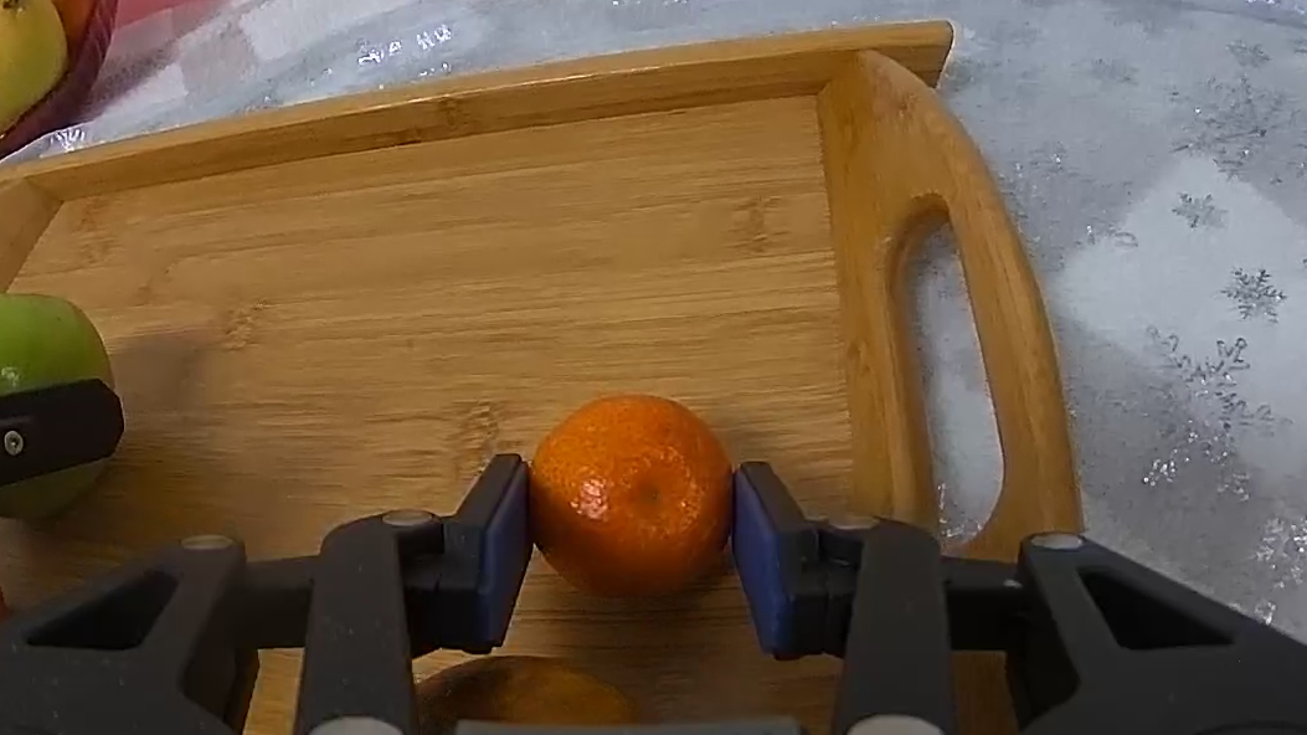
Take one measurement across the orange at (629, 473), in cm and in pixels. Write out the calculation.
Physical span ≈ 3.1 cm
Endpoints: (629, 396), (629, 594)
Apparent span = 594 - 396 = 198 px
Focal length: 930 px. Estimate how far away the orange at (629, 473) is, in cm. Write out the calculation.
Distance from the camera = focal length * physical span / apparent span = 930 * 3.1 / 198 = 14.6 cm
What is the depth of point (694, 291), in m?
0.23
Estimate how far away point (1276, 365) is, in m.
0.18
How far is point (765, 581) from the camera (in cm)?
10.8
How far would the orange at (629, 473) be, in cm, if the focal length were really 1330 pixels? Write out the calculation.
Distance from the camera = focal length * physical span / apparent span = 1330 * 3.1 / 198 = 20.8 cm
